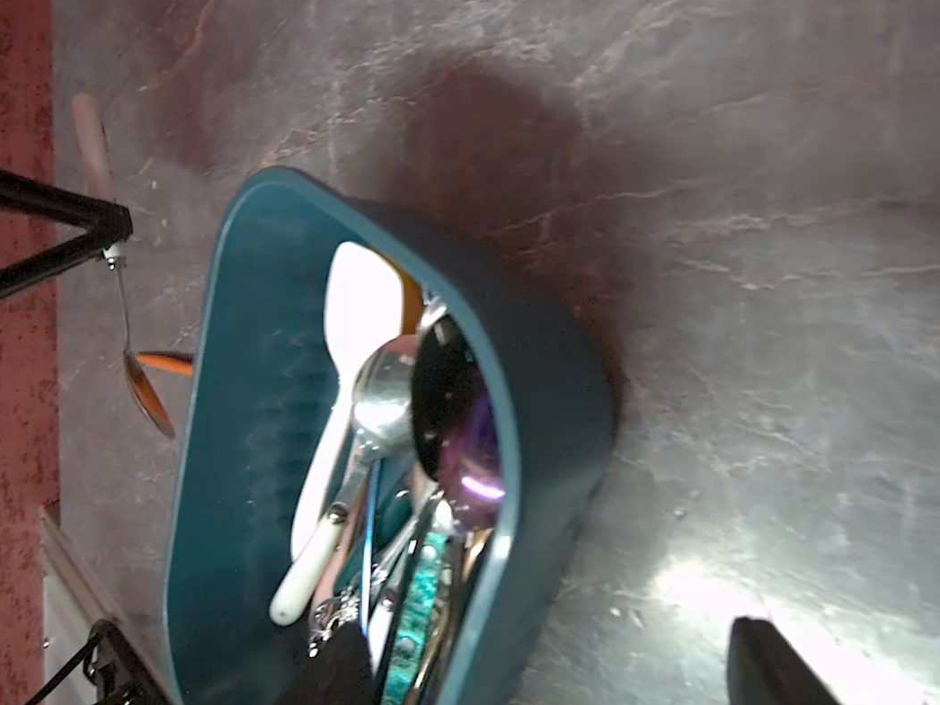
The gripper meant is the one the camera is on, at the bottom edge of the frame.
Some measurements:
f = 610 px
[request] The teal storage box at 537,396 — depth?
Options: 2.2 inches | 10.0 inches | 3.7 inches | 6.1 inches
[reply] 6.1 inches
